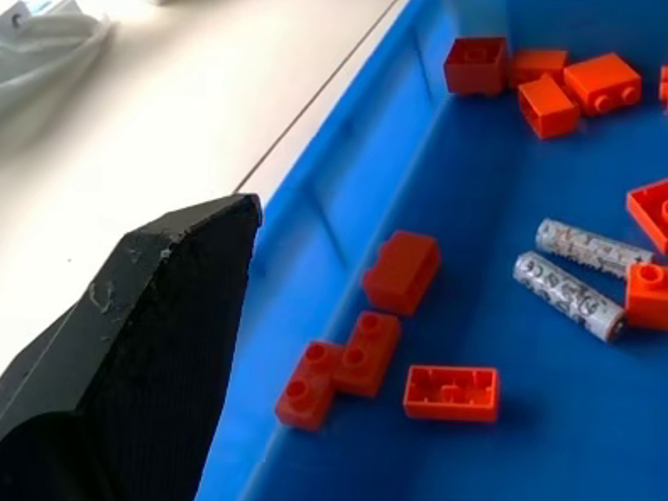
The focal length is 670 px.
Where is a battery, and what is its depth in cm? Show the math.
Position in the image: (569, 295)
Edges: (518, 261), (619, 329)
Size in the image = sqrt((619 - 518)^2 + (329 - 261)^2) = 122 px
True size: about 4.7 cm
Distance = focal length * true size / size in the image = 670 * 4.7 / 122 = 25.8 cm
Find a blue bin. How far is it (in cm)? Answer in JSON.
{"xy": [636, 452], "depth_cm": 20.6}
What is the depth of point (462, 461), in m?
0.216
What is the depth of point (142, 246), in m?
0.073
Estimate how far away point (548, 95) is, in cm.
33.0
